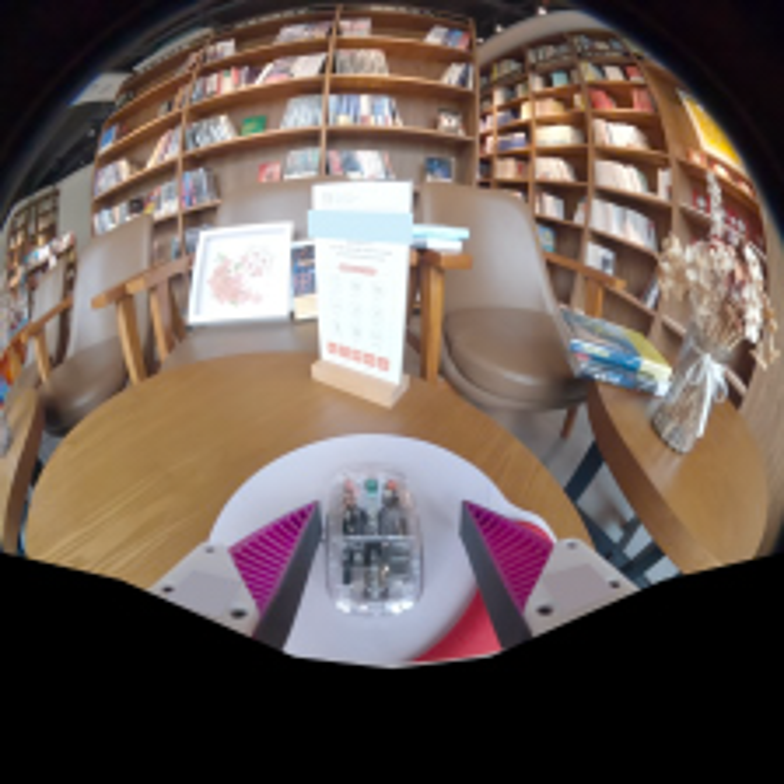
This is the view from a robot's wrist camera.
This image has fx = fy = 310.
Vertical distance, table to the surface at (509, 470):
0.0 cm
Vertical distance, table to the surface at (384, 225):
17.9 cm
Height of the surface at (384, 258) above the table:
14.8 cm
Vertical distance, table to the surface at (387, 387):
1.6 cm
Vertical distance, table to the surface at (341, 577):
3.0 cm
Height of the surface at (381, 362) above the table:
3.9 cm
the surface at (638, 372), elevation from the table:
2.6 cm
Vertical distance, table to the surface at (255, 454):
0.0 cm
